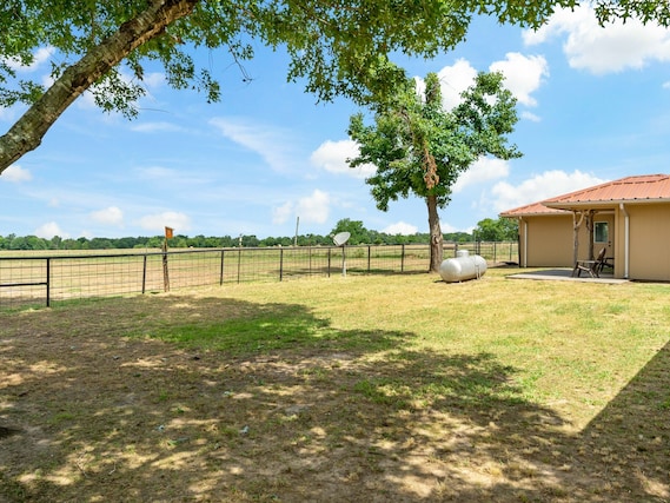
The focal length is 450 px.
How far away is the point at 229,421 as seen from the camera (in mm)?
3919

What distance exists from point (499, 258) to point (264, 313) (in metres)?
25.2

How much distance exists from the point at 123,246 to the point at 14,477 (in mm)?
36445

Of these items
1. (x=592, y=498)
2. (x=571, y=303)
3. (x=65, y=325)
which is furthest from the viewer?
(x=571, y=303)

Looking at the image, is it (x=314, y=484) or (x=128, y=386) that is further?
(x=128, y=386)

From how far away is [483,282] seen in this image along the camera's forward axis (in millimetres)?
15210

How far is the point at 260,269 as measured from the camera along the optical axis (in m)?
24.8

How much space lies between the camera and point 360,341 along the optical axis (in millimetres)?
7040

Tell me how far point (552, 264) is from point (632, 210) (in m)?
8.11

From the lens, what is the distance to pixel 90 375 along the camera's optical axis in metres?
5.34

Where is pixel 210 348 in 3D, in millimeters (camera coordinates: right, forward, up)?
(-1850, 6623, -1431)

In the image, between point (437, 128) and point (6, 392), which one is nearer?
point (6, 392)

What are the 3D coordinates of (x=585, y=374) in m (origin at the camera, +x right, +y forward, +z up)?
(2.93, 5.27, -1.43)

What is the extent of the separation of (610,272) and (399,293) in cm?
995

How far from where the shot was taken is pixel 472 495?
9.09 feet

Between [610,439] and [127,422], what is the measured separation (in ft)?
13.2

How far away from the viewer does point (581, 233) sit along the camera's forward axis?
21.8 metres

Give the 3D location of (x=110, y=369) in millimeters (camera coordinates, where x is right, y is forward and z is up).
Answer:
(-2813, 5576, -1473)

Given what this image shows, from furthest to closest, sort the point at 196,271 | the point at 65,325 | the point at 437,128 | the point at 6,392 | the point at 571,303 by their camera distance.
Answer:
1. the point at 196,271
2. the point at 437,128
3. the point at 571,303
4. the point at 65,325
5. the point at 6,392

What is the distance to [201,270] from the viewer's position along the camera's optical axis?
23278 mm

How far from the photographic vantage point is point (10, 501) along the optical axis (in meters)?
2.71

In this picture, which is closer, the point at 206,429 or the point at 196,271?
the point at 206,429

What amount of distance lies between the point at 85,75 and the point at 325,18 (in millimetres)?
4689
